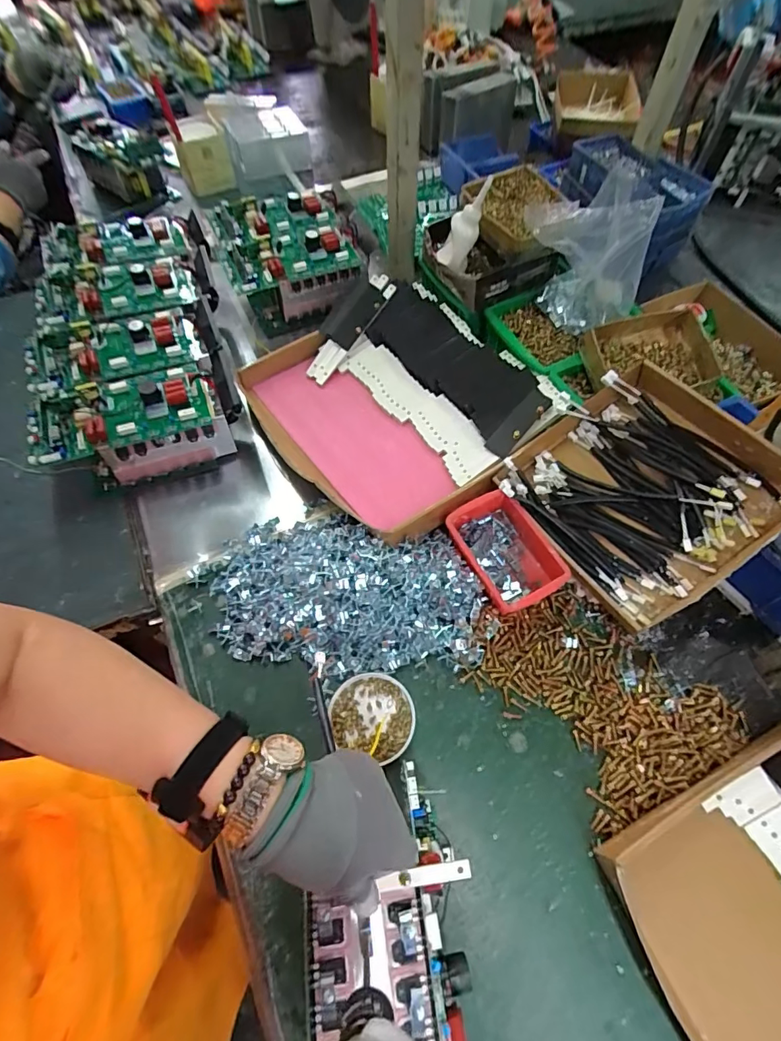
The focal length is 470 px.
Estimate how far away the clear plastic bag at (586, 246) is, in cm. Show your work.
Endpoints: (618, 160), (618, 320)
Real size ~ 24.2 cm
Size in pixels = 320 - 160 = 160 px
Distance = focal length * real size / size in pixels = 470 * 24.2 / 160 = 71.1 cm
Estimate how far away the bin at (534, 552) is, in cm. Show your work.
Endpoints: (473, 499), (541, 601)
Real size ~ 16.2 cm
Size in pixels = sqrt((541 - 473)**2 + (601 - 499)**2) = 123 px
Distance = focal length * real size / size in pixels = 470 * 16.2 / 123 = 61.9 cm
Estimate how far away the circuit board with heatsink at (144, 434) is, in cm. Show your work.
Endpoints: (27, 455), (229, 422)
Real size ~ 32.1 cm
Size in pixels = sqrt((229 - 27)**2 + (455 - 422)**2) = 205 px
Distance = focal length * real size / size in pixels = 470 * 32.1 / 205 = 73.6 cm
